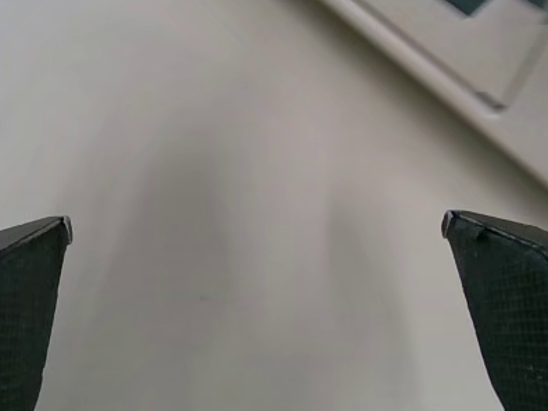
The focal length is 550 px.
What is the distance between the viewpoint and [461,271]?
101 mm

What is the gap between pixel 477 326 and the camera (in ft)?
0.31

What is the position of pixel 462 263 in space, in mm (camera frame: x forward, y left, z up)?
(100, -33, -10)

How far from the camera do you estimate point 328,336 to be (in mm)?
147

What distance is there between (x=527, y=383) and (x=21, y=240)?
7.6 centimetres

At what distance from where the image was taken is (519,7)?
0.548ft

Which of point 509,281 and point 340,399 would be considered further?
point 340,399

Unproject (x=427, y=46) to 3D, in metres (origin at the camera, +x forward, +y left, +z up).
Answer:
(0.193, -0.053, 0.055)

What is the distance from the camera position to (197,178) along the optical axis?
7.05 inches

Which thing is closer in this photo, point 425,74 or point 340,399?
point 340,399

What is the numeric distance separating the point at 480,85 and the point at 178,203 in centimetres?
10.6

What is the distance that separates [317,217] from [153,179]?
0.05 metres

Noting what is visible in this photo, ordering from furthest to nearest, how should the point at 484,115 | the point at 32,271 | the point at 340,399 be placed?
1. the point at 484,115
2. the point at 340,399
3. the point at 32,271

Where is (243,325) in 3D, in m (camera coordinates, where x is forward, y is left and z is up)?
(0.147, 0.008, -0.032)

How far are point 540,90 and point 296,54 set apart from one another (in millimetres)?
103

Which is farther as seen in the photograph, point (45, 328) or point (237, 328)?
point (237, 328)

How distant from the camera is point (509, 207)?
7.64 inches

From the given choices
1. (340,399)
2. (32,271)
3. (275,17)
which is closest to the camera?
(32,271)

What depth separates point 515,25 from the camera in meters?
0.17

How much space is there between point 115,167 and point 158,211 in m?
0.02

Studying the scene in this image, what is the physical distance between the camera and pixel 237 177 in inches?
7.22

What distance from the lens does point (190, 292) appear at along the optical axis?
0.494 ft

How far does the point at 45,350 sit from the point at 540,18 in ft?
0.52
